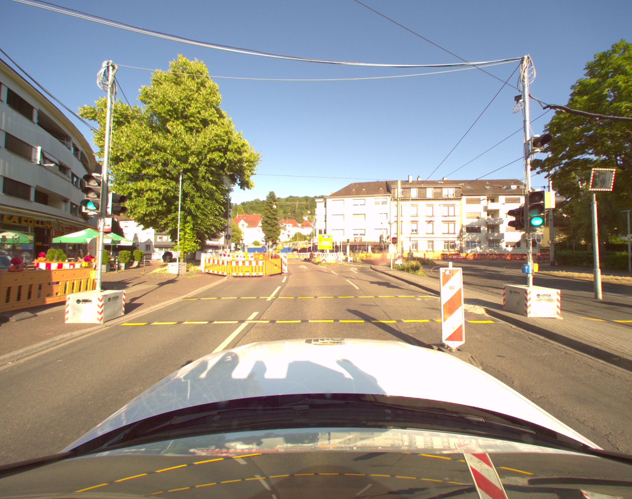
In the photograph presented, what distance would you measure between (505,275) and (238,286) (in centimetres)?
1647

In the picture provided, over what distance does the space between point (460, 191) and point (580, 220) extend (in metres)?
24.0

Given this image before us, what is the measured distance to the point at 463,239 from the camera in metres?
44.7

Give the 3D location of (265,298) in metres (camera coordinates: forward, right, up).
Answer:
(7.92, -1.61, -1.57)

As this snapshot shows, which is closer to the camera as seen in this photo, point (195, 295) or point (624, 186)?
point (195, 295)

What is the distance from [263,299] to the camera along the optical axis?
7.82 metres

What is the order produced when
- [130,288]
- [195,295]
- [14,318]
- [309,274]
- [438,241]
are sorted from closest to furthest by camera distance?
1. [14,318]
2. [195,295]
3. [130,288]
4. [309,274]
5. [438,241]

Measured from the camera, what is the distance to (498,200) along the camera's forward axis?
4464 cm

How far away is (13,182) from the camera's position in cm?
1527

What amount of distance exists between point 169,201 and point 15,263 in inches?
400

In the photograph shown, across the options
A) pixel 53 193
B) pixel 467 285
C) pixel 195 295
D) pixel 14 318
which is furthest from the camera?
pixel 53 193

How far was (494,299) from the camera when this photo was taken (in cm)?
709

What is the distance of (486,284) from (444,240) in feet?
123

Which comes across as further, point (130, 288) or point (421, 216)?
point (421, 216)

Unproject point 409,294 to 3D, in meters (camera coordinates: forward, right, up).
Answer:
(8.31, 3.24, -1.53)

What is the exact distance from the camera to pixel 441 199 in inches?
1775

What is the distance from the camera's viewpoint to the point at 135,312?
256 inches

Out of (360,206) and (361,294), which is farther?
(360,206)

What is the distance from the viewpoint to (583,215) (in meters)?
22.3

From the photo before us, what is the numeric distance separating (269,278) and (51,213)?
1841 centimetres

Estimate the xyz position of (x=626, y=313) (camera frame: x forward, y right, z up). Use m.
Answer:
(6.11, 8.11, -1.64)

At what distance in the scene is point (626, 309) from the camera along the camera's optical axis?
6434mm

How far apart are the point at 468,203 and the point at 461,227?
188 inches
